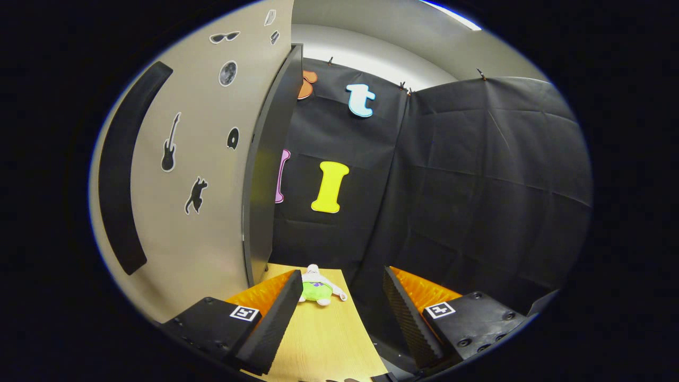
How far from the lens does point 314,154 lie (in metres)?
0.810

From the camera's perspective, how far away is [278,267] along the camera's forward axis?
0.658 meters

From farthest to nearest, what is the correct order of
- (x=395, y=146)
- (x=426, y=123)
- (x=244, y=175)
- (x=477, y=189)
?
(x=395, y=146), (x=426, y=123), (x=477, y=189), (x=244, y=175)

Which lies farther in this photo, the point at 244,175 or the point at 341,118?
the point at 341,118

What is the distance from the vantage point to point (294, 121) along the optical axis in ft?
2.455

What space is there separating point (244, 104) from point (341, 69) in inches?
35.31

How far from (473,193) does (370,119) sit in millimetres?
681

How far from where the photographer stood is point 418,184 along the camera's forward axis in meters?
0.787

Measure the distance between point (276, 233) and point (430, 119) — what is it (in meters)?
1.076

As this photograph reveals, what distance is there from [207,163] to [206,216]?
0.078m

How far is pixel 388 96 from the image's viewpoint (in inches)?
34.26

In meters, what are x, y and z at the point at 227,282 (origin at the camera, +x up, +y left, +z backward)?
(-0.184, 0.209, -0.224)

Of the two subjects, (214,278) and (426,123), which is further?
(426,123)

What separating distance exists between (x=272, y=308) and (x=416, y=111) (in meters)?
1.105

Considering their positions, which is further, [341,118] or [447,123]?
[341,118]

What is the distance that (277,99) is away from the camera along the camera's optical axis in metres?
0.331

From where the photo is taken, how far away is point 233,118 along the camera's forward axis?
0.195 meters

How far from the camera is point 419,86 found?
960 mm

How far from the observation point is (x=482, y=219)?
0.472 metres

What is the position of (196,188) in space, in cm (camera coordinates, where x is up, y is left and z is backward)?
(0.9, 16.6, -14.4)

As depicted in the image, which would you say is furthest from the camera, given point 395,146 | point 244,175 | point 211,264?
point 395,146

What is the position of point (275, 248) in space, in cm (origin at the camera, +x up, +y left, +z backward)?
(-33.0, 35.8, -84.7)

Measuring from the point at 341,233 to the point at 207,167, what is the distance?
84.9cm
